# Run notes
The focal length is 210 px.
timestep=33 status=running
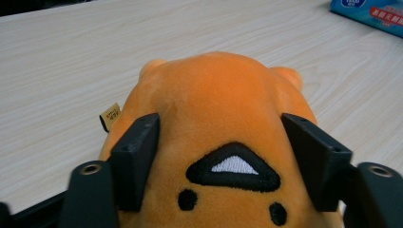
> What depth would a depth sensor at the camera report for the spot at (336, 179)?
0.069 metres
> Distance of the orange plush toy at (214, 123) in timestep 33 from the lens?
0.079 metres
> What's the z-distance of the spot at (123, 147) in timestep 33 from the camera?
0.067 metres
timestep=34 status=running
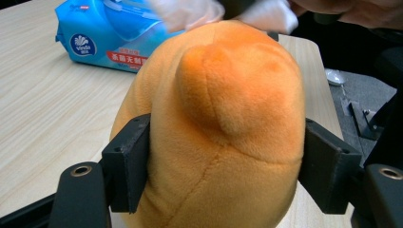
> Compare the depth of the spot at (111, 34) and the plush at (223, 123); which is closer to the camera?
The plush at (223, 123)
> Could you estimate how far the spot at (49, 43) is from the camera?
0.318 metres
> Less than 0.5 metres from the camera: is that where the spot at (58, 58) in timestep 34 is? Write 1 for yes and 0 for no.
1
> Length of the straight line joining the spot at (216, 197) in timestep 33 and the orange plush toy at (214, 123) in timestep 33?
0.026 metres
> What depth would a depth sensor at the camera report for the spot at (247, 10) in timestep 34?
0.114 metres
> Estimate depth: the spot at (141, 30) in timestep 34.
0.232 metres
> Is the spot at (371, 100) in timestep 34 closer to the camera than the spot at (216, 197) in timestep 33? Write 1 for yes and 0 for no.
0
